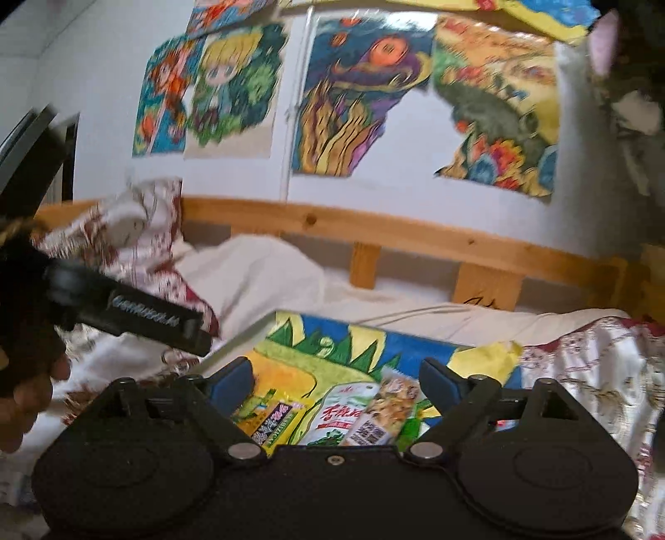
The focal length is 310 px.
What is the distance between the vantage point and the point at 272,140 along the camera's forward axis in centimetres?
60.3

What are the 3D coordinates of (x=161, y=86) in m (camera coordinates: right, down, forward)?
(-0.501, -0.578, 0.649)

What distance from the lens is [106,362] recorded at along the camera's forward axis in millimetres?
290

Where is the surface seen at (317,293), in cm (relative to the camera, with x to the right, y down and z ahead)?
(-3.0, 0.9, 49.8)

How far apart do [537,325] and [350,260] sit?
341 mm

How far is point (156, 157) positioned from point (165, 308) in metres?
0.804

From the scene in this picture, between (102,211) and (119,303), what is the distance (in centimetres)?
44.2

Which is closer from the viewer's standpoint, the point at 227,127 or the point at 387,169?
the point at 387,169

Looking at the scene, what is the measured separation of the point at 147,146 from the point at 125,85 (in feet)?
1.035

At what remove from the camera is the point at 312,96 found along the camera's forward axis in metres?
0.554

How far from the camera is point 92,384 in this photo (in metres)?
0.258

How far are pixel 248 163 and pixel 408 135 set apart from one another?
34.7 centimetres

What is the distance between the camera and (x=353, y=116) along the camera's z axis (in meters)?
0.544

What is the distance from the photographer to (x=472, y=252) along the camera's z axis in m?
0.484

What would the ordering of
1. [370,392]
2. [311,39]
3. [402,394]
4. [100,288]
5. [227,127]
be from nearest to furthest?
[100,288]
[402,394]
[370,392]
[311,39]
[227,127]

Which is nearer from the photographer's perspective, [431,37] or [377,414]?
[377,414]

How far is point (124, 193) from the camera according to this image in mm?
465

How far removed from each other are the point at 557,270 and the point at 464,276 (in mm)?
176

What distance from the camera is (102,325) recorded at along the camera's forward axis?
10.3 cm

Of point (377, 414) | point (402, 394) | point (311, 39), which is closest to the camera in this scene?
point (377, 414)

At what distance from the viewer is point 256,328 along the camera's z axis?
1.445 ft

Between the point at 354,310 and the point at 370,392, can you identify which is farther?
the point at 354,310

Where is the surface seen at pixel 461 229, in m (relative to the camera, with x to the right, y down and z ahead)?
(0.208, -0.096, 0.484)
